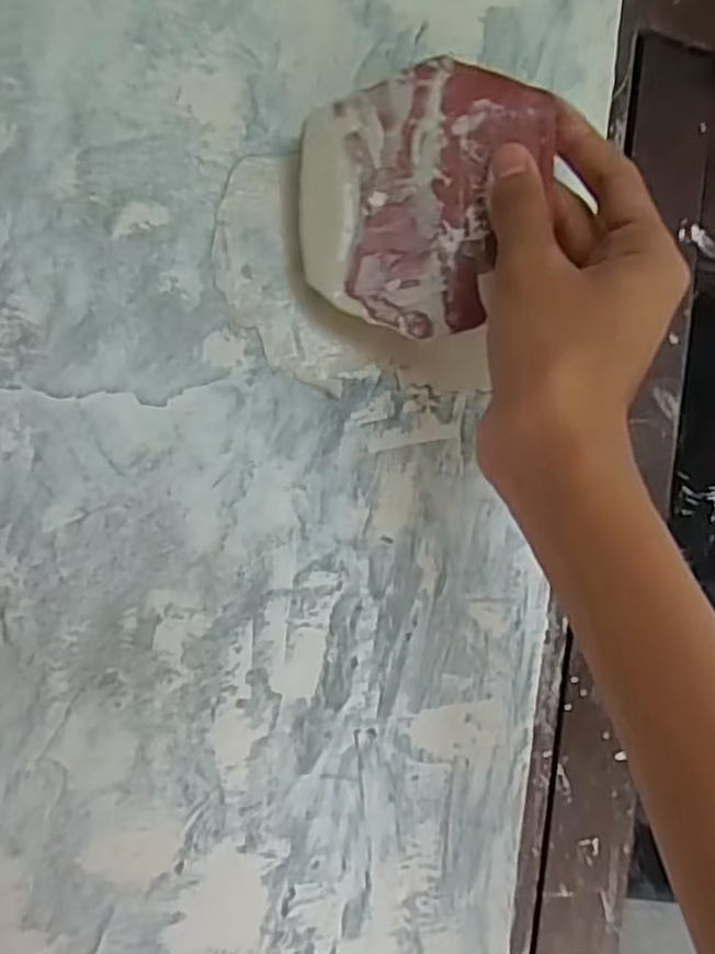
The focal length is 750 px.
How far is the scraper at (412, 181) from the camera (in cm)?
28.4
